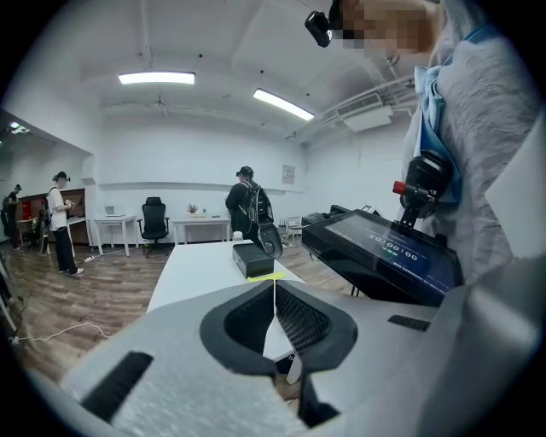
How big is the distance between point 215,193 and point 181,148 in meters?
1.33

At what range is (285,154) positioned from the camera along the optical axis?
3.58m

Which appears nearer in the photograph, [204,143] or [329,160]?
[204,143]

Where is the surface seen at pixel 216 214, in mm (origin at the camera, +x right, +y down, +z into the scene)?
(-1397, -82, 3004)

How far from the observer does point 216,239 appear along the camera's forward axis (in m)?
3.08

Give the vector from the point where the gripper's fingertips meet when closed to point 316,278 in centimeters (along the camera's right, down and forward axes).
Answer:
(63.4, 84.3, 163.4)

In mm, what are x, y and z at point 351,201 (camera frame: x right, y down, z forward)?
(1824, -395, 2713)

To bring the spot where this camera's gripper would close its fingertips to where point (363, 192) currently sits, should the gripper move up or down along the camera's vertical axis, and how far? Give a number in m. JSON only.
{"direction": "up", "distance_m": 0.612}

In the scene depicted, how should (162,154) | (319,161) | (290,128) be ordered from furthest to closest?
1. (319,161)
2. (290,128)
3. (162,154)

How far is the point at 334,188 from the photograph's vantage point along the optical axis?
10.130ft

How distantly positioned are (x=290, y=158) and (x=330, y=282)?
11.227 ft

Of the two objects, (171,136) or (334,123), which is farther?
(334,123)

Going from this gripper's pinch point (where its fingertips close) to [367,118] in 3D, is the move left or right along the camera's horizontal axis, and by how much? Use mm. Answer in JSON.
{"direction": "right", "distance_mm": 1754}

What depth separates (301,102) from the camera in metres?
2.14

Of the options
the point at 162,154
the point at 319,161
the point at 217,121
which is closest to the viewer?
the point at 162,154

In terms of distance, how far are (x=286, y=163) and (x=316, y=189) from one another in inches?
45.74

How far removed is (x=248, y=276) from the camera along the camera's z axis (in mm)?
521

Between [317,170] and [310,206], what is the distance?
3.653 ft

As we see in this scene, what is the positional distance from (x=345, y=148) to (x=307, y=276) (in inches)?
119.79

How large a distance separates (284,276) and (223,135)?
342.1 centimetres

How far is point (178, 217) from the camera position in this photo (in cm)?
260.9

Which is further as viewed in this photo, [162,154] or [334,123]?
[334,123]

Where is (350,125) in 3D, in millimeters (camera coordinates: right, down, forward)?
(1585, -1921, 2085)

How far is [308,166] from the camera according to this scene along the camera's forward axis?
3.85 meters

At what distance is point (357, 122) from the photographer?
6.359 feet

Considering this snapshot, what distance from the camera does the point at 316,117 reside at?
231.7cm

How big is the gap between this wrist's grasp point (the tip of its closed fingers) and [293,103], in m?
2.60
